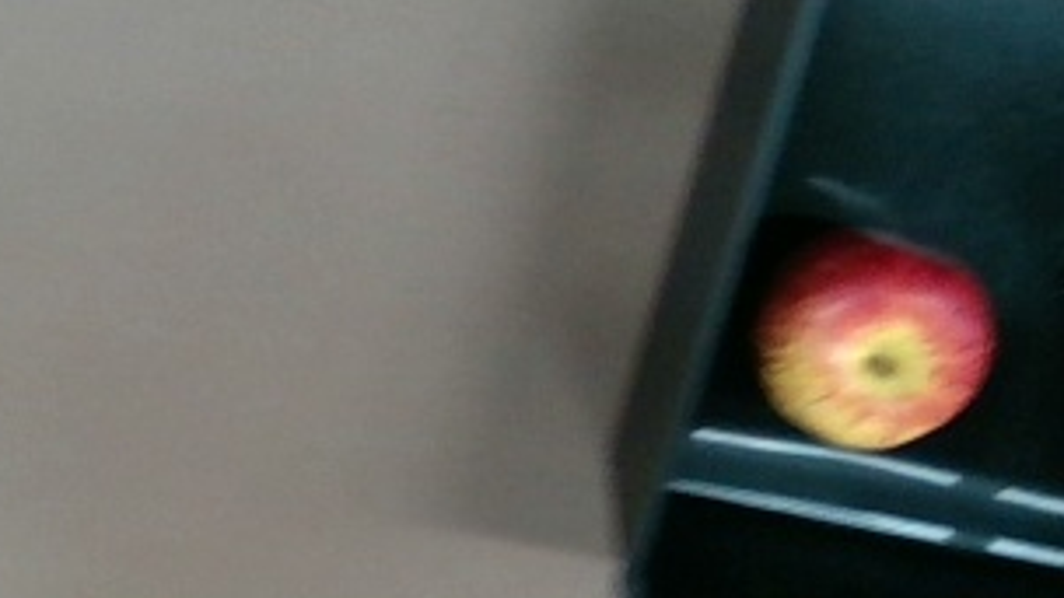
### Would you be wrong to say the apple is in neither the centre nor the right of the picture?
yes

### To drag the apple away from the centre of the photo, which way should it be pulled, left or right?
right

